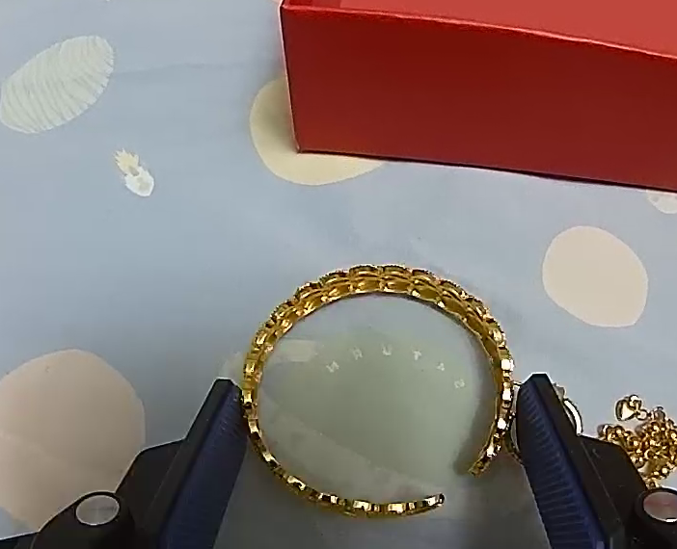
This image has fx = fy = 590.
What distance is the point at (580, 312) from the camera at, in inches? It's roughly 5.5 inches from the lens.
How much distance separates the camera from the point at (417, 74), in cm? About 13.6 centimetres from the camera.
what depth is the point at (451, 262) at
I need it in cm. Its depth is about 14.9 centimetres.
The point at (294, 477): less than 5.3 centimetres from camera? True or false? False
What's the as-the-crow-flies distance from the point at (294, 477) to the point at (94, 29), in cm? About 17.9 centimetres, straight-line.
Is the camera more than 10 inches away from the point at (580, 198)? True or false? False
